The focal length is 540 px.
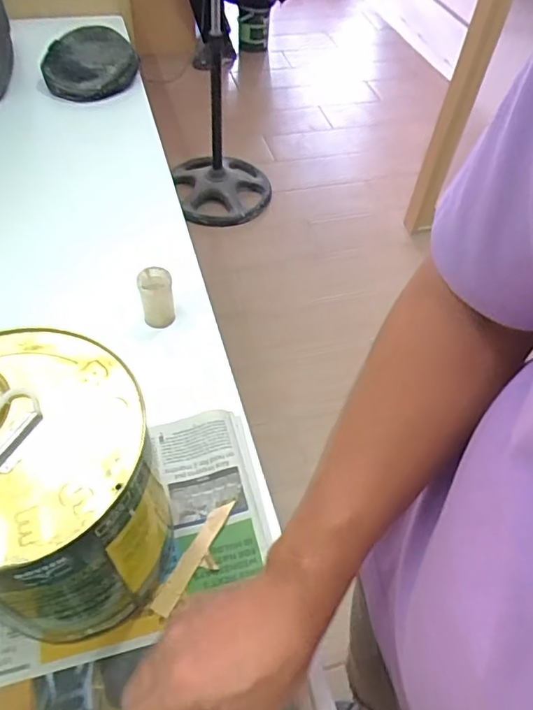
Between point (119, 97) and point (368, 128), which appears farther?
point (368, 128)

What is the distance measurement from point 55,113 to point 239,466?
0.662m

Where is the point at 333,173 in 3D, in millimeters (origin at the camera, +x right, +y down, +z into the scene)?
(262, -713, 2120)

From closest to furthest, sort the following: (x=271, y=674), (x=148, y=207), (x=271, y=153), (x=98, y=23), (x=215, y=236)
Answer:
(x=271, y=674)
(x=148, y=207)
(x=98, y=23)
(x=215, y=236)
(x=271, y=153)

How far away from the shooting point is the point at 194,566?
0.476 meters

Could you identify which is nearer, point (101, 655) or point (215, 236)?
point (101, 655)

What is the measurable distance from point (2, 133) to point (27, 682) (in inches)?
29.11

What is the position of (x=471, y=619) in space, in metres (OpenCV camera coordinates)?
(0.100, 0.129, 0.262)

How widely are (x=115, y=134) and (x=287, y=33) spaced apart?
77.58 inches

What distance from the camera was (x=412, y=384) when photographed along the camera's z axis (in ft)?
1.172

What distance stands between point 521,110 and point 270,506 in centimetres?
39.0

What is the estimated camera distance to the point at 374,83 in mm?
2435

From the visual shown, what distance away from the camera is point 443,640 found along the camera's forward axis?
0.286m

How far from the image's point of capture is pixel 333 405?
1.591 meters

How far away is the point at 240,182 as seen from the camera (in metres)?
1.922

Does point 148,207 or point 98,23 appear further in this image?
point 98,23

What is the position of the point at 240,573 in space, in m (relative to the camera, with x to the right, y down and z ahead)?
(-0.023, 0.194, 0.479)

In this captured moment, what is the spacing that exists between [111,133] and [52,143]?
0.090 meters

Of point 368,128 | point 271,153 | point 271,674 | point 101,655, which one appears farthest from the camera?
point 368,128

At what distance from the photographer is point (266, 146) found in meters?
1.997

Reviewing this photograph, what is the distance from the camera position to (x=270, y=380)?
1.529 metres

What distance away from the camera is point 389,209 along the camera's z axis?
2.075m

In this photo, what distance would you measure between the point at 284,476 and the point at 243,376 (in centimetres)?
29.8
